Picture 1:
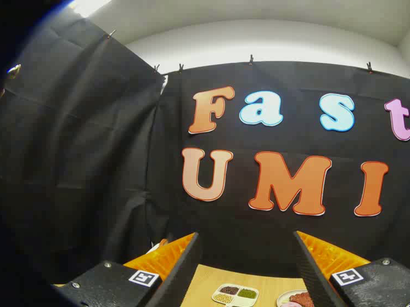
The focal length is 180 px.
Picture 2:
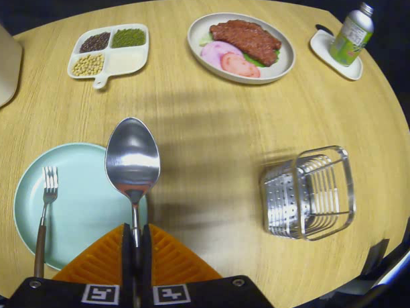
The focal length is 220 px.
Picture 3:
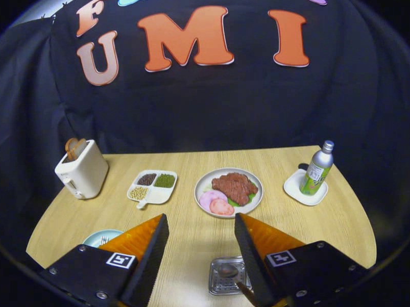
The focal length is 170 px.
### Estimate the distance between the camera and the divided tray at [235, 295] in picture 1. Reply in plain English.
The divided tray at [235, 295] in picture 1 has a depth from the camera of 45.7 cm.

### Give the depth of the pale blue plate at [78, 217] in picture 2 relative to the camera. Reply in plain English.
The pale blue plate at [78, 217] in picture 2 lies at roughly 25.9 cm from the camera.

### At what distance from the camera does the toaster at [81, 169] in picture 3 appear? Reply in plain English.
Relative to the camera, the toaster at [81, 169] in picture 3 sits at a depth of 44.4 cm.

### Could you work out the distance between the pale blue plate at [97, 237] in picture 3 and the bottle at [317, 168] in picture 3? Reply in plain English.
The pale blue plate at [97, 237] in picture 3 and the bottle at [317, 168] in picture 3 are 63.3 cm apart.

